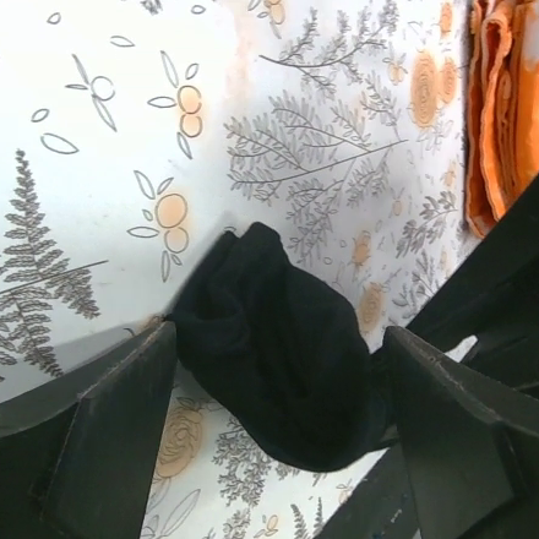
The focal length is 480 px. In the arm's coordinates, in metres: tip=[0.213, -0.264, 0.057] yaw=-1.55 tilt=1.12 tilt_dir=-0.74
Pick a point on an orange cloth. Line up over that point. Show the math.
Orange cloth: pixel (531, 28)
Going straight down, the gripper lands at: (236, 328)
Error right in the picture ≈ 0.267 m
Error up in the picture ≈ 0.158 m
Picture right, in the arm's axes = (cos(yaw), sin(yaw)) = (cos(-1.55), sin(-1.55)) = (0.021, -1.000)
Picture up, in the arm's axes = (-sin(yaw), cos(yaw)) = (1.000, 0.021)
Move = error right × picture right + error up × picture up = 0.267 × (0.021, -1.000) + 0.158 × (1.000, 0.021) = (0.164, -0.264) m
Target = tip + move = (0.213, -0.264) + (0.164, -0.264) = (0.377, -0.528) m
Length of the move = √(0.164² + (-0.264)²) = 0.311 m
Lined up before the move (within 0.02 m)? 0.311 ≥ 0.02, so no
